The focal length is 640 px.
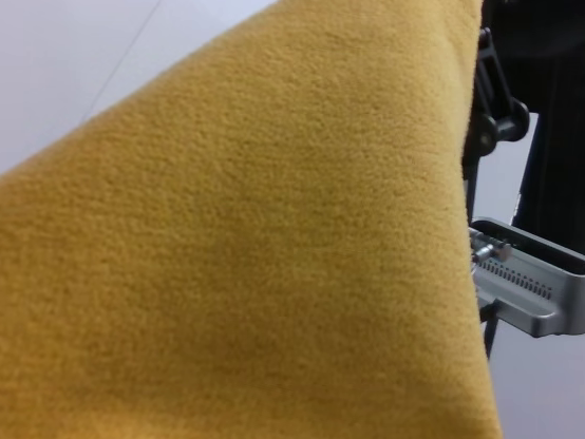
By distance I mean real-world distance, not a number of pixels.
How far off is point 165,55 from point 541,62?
7.987ft

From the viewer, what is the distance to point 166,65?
779 mm

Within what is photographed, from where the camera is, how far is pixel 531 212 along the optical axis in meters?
3.78

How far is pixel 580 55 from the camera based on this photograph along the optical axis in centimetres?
272.5

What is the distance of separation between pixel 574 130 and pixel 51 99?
2965 mm

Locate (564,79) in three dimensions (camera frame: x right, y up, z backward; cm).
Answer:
(118.9, 61.2, -287.0)

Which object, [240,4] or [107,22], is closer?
[107,22]

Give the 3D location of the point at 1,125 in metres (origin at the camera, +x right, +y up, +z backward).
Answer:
(-0.258, 0.084, -0.576)

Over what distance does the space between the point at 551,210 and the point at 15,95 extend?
3.57 meters

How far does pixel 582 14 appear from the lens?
254.5 centimetres

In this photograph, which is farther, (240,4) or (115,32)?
(240,4)

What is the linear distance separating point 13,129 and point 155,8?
0.24 meters

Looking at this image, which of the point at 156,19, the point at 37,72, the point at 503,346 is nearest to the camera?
the point at 37,72

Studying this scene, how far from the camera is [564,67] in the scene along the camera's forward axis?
281.0 cm

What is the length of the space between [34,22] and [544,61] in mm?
2628

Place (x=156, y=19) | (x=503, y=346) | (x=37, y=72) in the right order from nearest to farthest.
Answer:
(x=37, y=72) → (x=156, y=19) → (x=503, y=346)

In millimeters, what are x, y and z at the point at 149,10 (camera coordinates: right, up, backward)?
(-162, 237, -738)

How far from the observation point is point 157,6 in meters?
0.75

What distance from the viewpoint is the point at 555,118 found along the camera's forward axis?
10.149ft

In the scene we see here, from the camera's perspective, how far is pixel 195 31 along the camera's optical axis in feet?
2.70

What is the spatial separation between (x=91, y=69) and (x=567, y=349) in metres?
1.22

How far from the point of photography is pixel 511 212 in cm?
98.6
